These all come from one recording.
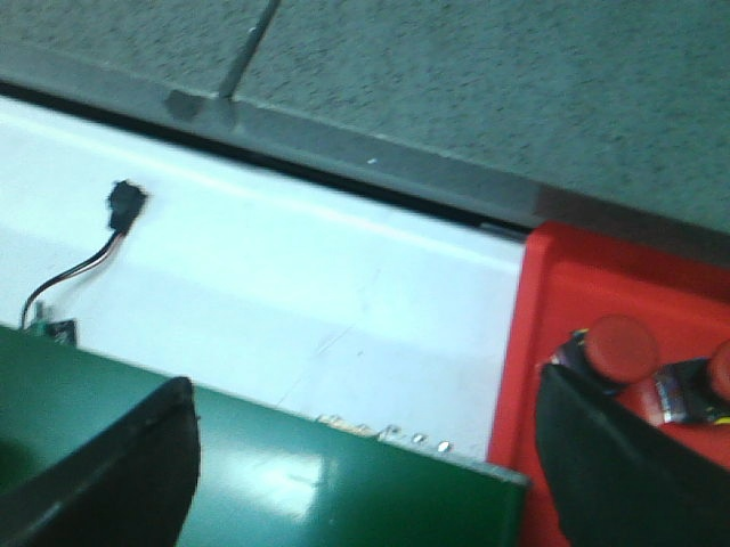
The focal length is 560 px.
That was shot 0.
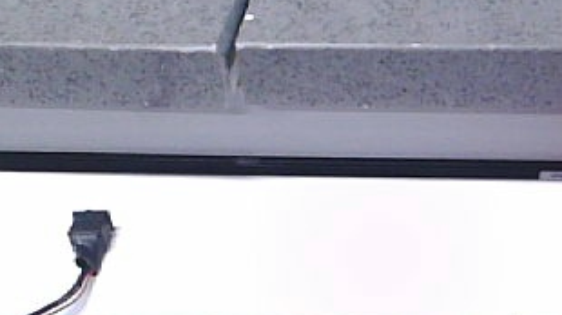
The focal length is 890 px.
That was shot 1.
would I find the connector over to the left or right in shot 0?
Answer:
left
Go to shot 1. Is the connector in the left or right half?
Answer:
left
